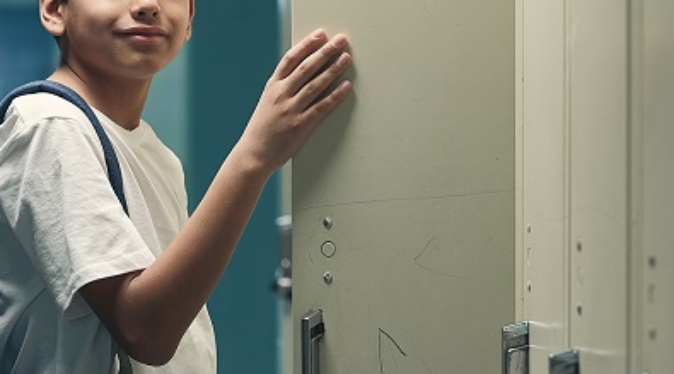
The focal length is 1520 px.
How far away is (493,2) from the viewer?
2.22 m

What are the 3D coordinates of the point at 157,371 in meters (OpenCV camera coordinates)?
(-0.22, 0.23, 1.89)

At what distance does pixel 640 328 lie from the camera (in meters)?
1.45

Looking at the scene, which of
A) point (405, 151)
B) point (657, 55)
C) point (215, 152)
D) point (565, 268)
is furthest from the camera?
point (215, 152)

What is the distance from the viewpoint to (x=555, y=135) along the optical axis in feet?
6.03

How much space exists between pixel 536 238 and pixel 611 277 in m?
0.43

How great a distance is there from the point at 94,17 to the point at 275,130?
0.94 feet

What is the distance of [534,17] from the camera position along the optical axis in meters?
1.98

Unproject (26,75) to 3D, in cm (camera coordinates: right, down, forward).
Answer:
(-675, -241, 3269)

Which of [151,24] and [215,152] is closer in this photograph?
[151,24]

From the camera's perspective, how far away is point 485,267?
224 centimetres

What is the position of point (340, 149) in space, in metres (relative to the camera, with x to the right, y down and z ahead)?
(0.00, -0.05, 2.18)

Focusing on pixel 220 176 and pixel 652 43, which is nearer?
pixel 652 43

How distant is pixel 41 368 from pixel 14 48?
31827 mm

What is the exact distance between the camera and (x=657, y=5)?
1395mm

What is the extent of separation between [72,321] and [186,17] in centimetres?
45

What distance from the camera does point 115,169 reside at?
1838 millimetres

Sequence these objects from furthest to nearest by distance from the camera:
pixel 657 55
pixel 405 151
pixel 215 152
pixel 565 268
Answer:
1. pixel 215 152
2. pixel 405 151
3. pixel 565 268
4. pixel 657 55

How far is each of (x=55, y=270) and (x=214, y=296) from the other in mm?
3953

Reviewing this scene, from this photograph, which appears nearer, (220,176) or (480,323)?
(220,176)

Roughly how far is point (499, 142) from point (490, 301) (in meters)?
0.23

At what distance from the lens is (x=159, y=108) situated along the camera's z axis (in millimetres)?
5752

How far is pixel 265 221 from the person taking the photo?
18.9 feet
